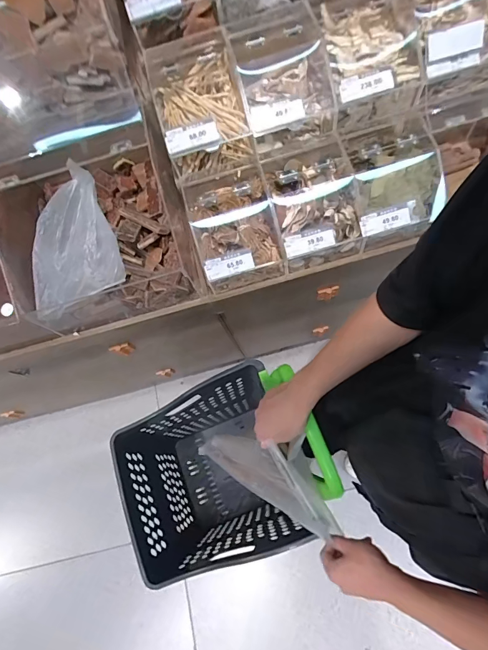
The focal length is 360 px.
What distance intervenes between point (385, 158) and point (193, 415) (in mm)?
800

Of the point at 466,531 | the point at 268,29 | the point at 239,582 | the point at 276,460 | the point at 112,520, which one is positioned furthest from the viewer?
the point at 112,520

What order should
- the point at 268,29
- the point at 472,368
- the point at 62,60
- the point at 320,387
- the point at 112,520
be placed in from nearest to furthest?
the point at 472,368
the point at 320,387
the point at 62,60
the point at 268,29
the point at 112,520

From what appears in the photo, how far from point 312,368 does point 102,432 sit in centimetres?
121.9

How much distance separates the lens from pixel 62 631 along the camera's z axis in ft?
3.935

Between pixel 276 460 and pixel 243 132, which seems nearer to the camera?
pixel 276 460

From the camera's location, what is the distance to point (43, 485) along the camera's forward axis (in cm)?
138.1

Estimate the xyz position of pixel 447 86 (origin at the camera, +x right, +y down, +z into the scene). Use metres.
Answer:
(0.389, -0.455, 0.678)

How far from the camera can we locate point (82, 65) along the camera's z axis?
0.658 m

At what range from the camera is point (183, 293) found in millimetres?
764

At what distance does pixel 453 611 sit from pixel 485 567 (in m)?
0.076

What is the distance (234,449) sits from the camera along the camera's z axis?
2.343 feet

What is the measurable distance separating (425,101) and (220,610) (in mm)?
1524

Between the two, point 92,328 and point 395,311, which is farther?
point 92,328

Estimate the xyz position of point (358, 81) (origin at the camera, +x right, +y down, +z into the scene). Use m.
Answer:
(0.211, -0.449, 0.656)

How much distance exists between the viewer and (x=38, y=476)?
4.561 feet

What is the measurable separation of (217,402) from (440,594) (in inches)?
26.56

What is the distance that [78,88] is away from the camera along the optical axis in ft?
2.274

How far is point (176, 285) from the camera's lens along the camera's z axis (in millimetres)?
747

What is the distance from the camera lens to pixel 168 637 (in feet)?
3.848

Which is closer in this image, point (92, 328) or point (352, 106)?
point (352, 106)

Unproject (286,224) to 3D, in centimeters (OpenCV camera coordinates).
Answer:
(8.9, -20.9, 74.0)

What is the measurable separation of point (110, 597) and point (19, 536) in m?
0.409
